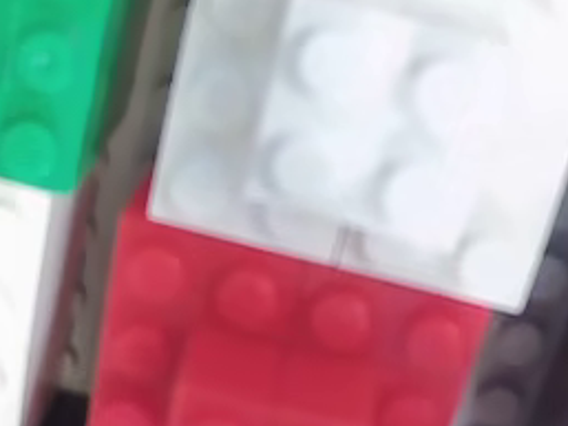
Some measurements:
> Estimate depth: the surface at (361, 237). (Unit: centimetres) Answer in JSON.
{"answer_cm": 9.9}
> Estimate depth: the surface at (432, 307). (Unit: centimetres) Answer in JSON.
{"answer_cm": 10.2}
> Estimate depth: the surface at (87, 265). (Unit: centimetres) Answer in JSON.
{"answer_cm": 12.7}
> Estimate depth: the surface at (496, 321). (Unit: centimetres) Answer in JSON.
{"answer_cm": 12.5}
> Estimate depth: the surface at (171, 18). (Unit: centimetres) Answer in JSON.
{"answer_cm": 11.4}
